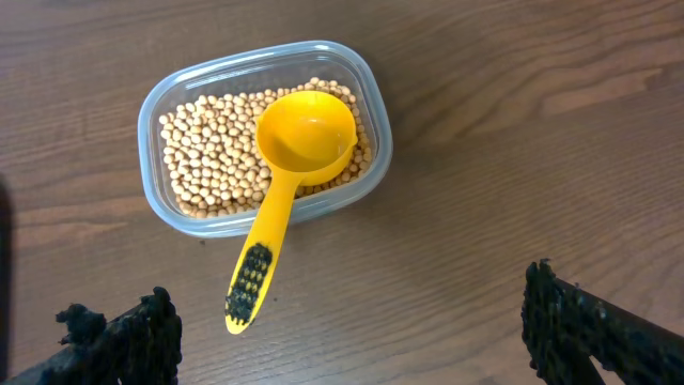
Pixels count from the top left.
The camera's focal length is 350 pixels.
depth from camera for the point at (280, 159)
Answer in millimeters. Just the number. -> 227
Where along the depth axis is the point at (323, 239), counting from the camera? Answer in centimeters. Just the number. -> 27.8
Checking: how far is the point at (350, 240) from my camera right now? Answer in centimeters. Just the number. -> 27.8
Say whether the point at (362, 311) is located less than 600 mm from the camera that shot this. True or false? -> true
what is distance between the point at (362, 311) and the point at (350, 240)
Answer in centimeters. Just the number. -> 5.5
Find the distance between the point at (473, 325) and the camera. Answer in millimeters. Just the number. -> 259
